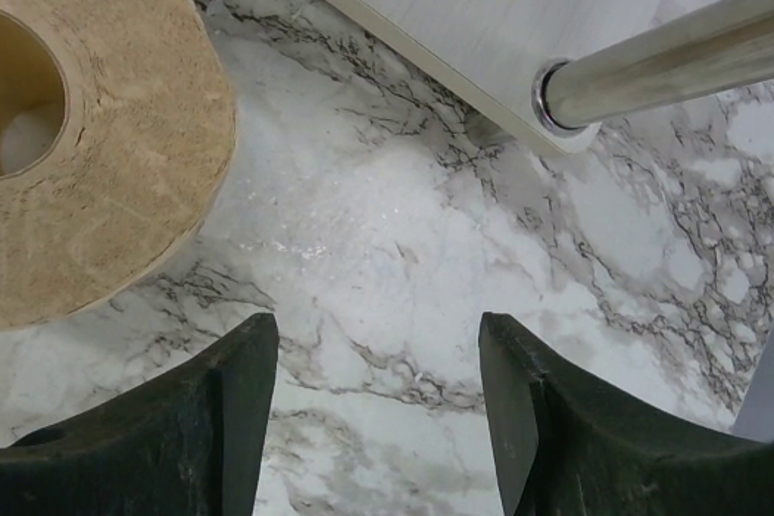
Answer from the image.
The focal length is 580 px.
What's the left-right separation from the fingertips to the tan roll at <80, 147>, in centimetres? Left 7.0 centimetres.
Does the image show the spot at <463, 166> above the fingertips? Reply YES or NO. YES.
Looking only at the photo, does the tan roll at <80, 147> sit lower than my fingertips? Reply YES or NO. NO.
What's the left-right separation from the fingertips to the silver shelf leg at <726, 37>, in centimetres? Right 9.1 centimetres.
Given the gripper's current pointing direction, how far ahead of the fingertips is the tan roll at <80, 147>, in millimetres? Around 26 millimetres.
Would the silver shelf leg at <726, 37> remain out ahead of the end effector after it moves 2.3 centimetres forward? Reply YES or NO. YES.
